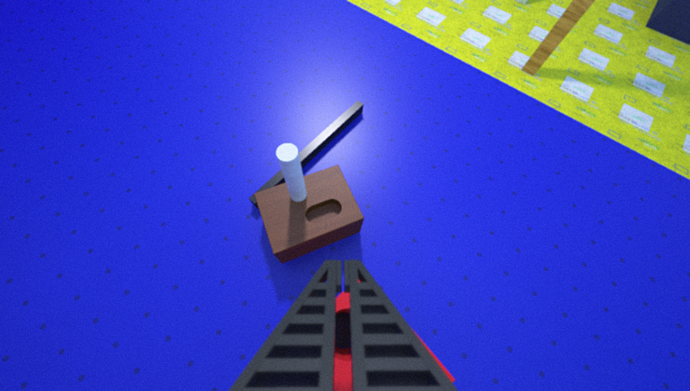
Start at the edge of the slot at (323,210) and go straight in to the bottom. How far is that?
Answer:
1.1 centimetres
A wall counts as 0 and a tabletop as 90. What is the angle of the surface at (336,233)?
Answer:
1 degree
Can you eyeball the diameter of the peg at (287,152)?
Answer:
1.4 centimetres
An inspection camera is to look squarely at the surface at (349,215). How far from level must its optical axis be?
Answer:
90 degrees
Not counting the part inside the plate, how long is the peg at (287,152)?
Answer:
6.5 centimetres
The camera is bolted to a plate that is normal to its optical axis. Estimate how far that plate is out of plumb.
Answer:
65 degrees
